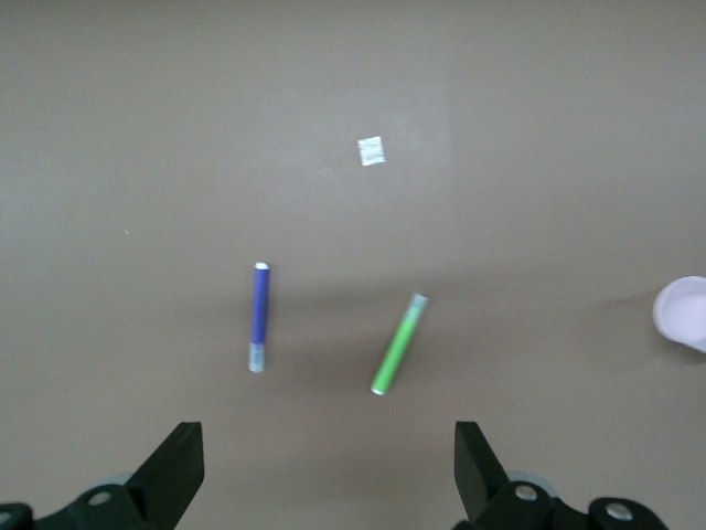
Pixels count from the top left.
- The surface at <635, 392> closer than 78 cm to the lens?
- yes
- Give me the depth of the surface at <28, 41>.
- 46.6 cm
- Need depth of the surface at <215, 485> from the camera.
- 55.9 cm
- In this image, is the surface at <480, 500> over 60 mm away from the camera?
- yes
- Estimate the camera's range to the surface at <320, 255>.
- 50.5 cm
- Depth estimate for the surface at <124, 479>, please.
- 55.8 cm
